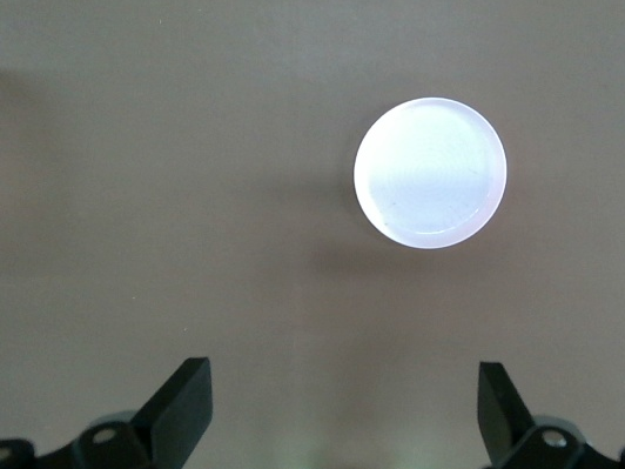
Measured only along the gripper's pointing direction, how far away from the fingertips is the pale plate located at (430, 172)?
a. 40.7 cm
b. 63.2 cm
a
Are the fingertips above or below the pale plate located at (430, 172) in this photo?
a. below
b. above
a
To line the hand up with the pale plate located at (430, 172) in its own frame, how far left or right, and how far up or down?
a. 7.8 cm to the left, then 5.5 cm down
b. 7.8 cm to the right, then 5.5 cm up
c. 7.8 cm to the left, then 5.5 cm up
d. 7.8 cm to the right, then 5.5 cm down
b
